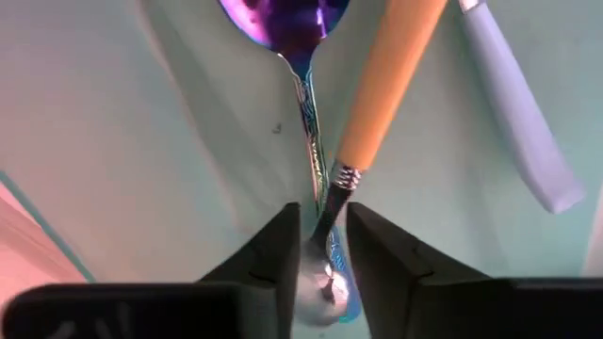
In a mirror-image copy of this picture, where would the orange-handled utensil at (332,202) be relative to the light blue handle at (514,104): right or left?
right

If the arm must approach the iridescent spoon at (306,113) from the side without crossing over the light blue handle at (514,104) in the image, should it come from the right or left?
left

